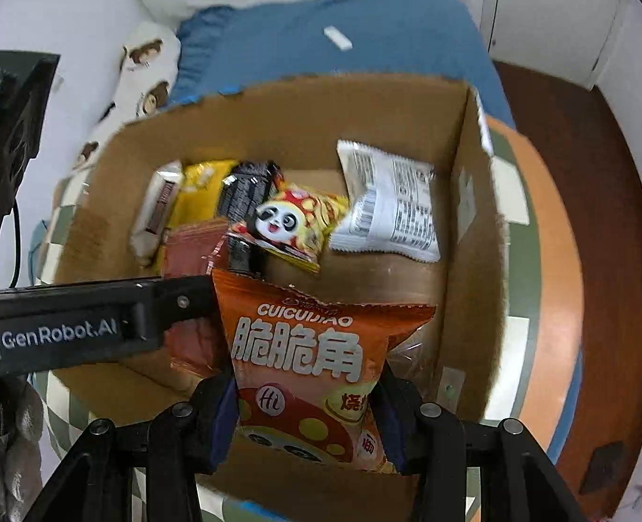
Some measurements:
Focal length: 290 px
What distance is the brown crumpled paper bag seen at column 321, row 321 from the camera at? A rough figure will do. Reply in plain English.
I can't see the brown crumpled paper bag here.
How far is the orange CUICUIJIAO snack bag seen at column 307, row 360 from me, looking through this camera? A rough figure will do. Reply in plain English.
Looks like 4 inches.
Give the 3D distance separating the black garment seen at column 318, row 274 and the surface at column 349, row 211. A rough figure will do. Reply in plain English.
No black garment in view, so I can't say.
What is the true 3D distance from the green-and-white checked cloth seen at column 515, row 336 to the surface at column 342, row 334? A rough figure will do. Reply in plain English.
Looks like 6 inches.
